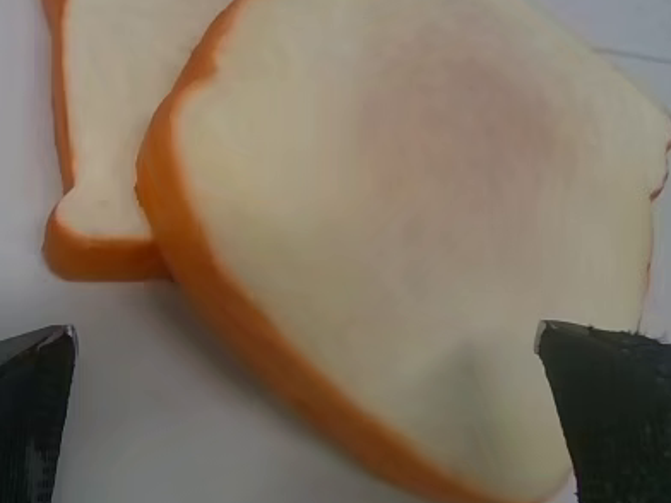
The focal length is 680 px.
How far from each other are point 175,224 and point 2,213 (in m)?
0.034

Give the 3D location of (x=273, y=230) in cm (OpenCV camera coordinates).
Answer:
(-1.0, -0.3, 10.9)

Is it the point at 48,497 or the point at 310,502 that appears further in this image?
the point at 310,502

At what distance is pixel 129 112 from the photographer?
12.2cm

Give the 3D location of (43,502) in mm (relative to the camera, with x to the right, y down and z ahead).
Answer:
(-38, 33, 83)

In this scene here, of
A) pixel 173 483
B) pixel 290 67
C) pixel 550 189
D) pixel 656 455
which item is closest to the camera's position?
pixel 656 455

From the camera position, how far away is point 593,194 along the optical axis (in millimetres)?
171

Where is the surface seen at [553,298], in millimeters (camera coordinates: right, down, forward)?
(44, 10, 143)

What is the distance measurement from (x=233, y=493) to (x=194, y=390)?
0.061 feet

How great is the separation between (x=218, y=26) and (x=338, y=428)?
78 millimetres

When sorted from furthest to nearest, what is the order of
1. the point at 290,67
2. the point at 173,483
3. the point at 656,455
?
the point at 290,67
the point at 173,483
the point at 656,455

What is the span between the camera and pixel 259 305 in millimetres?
102

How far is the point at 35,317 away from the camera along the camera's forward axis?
0.106 metres

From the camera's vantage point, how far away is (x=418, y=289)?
12.3 cm

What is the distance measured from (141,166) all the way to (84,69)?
0.027m

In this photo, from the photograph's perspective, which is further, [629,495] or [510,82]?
[510,82]

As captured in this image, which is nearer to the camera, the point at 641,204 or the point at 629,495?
the point at 629,495

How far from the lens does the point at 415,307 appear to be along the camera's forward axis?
0.395 feet

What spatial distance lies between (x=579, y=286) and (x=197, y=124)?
89 mm

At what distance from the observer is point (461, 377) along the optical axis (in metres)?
0.119

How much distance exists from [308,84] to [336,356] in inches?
2.12

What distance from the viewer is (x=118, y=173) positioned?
114mm

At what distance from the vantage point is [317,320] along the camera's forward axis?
0.352 ft
